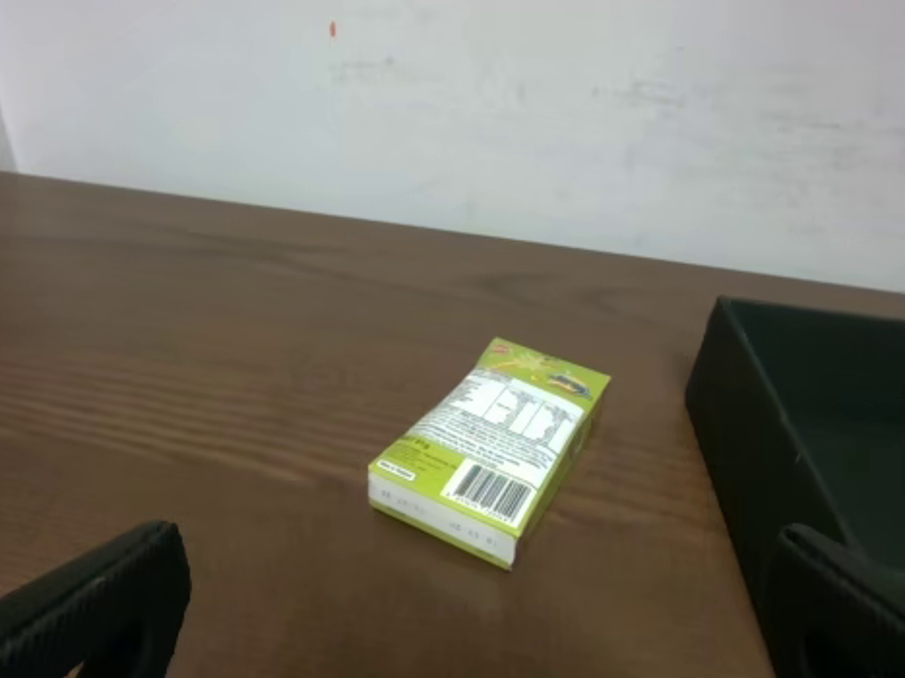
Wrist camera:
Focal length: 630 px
- How much farther forward along the tool axis is the small yellow-green carton @ (464, 479) than the fingertips?
- 16.1 cm in the pointing direction.
- Give the along-axis distance from the fingertip plane to the box @ (890, 431).
- Around 26.6 cm forward.
- Q: lateral offset of the box @ (890, 431) from the end effector's fingertips.
- Around 27.2 cm to the right.
